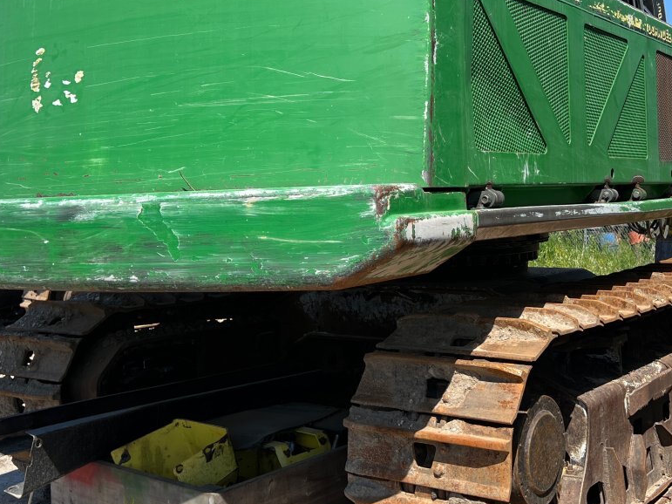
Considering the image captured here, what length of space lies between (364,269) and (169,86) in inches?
40.9

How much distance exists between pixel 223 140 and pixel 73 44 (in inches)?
29.6

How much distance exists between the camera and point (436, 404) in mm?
3437

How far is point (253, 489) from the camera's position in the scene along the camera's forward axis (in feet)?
12.7

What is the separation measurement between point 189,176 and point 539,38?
5.26ft

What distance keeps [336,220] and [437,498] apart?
4.10 ft

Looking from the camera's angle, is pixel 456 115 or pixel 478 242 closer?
pixel 456 115

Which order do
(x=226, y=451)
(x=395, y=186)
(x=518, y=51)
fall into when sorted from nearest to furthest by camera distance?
(x=395, y=186)
(x=518, y=51)
(x=226, y=451)

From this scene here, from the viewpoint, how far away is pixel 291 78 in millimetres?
3057

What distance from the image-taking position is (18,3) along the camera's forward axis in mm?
3586

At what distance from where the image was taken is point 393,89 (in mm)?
2957

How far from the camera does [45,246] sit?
10.5 feet

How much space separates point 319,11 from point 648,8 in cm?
380

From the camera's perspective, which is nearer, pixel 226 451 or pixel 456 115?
pixel 456 115

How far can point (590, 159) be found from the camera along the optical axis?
4170mm

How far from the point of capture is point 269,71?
3081 millimetres

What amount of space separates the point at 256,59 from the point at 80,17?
76 cm

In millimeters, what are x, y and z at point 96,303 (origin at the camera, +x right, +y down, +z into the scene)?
(-1266, 264, 5014)

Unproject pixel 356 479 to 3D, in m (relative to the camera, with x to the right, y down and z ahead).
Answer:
(0.08, 0.86, 3.58)

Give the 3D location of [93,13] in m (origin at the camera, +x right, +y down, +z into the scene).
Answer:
(-0.88, -0.87, 3.36)

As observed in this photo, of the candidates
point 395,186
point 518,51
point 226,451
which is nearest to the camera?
point 395,186

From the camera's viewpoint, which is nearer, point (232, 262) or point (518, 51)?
point (232, 262)

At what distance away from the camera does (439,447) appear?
339 centimetres
